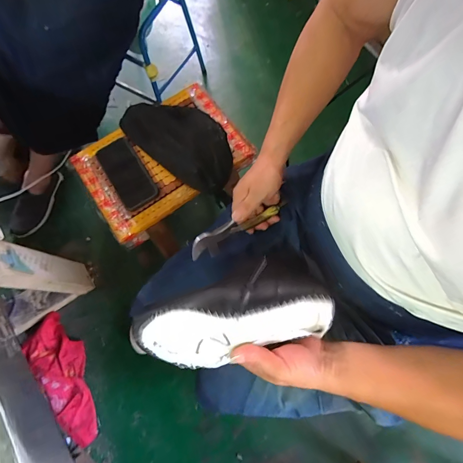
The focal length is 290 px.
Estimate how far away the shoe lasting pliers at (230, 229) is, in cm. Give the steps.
Edges: (191, 252), (279, 210)
True span across the line of sight ≈ 16.2 cm
Apparent span = √((279 - 191)² + (252 - 210)²) = 98 px
Depth = focal length × true span / apparent span = 290 × 16.2 / 98 = 47.9 cm
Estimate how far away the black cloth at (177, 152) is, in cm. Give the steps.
Edges: (122, 115), (230, 200)
True span across the line of sight ≈ 30.3 cm
Apparent span = √((230 - 122)² + (200 - 115)²) = 137 px
Depth = focal length × true span / apparent span = 290 × 30.3 / 137 = 64.1 cm
